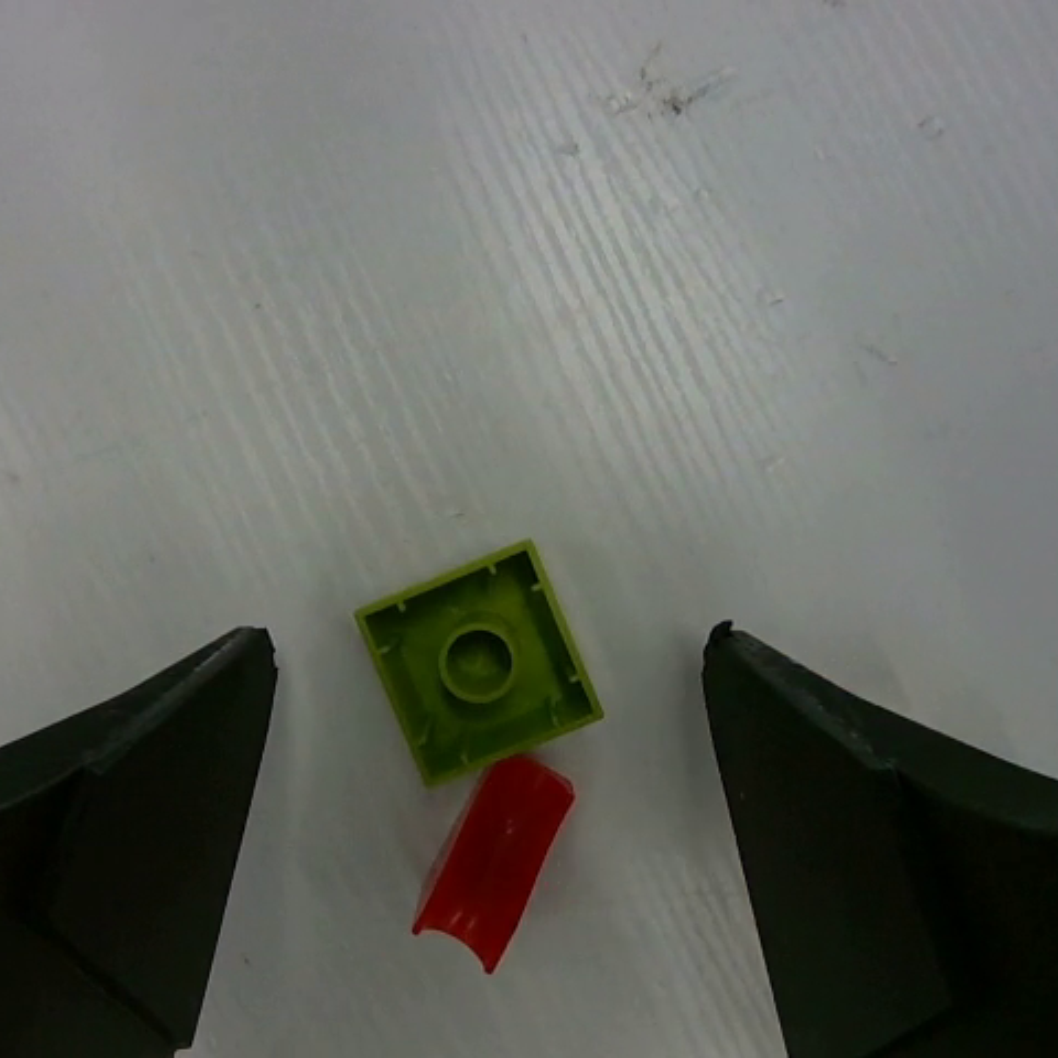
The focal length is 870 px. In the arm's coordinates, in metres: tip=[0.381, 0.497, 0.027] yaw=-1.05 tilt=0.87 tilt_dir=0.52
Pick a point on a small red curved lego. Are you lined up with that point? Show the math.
Small red curved lego: pixel (492, 858)
Spot straight below the gripper: (484, 647)
Offset right in the picture ≈ 0.001 m
Offset up in the picture ≈ -0.038 m
Picture right, in the arm's axes = (cos(yaw), sin(yaw)) = (cos(-1.05), sin(-1.05)) = (0.498, -0.867)
Picture up, in the arm's axes = (-sin(yaw), cos(yaw)) = (0.867, 0.498)
Move = offset right · picture right + offset up · picture up = 0.001 · (0.498, -0.867) + (-0.038) · (0.867, 0.498) = (-0.032, -0.020) m
Goal = tip + move = (0.381, 0.497) + (-0.032, -0.020) = (0.349, 0.477) m
Length of the move = √((-0.032)² + (-0.020)²) = 0.038 m
Lined up (within 0.02 m)? 0.038 ≥ 0.02, so no
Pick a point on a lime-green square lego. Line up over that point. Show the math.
Lime-green square lego: pixel (477, 686)
Spot straight below the gripper: (484, 647)
Offset right in the picture ≈ -0.001 m
Offset up in the picture ≈ -0.006 m
Picture right, in the arm's axes = (cos(yaw), sin(yaw)) = (cos(-1.05), sin(-1.05)) = (0.498, -0.867)
Picture up, in the arm's axes = (-sin(yaw), cos(yaw)) = (0.867, 0.498)
Move = offset right · picture right + offset up · picture up = -0.001 · (0.498, -0.867) + (-0.006) · (0.867, 0.498) = (-0.006, -0.002) m
Goal = tip + move = (0.381, 0.497) + (-0.006, -0.002) = (0.375, 0.495) m
Length of the move = √((-0.006)² + (-0.002)²) = 0.006 m
Lined up before the move (within 0.02 m)? 0.006 < 0.02, so yes
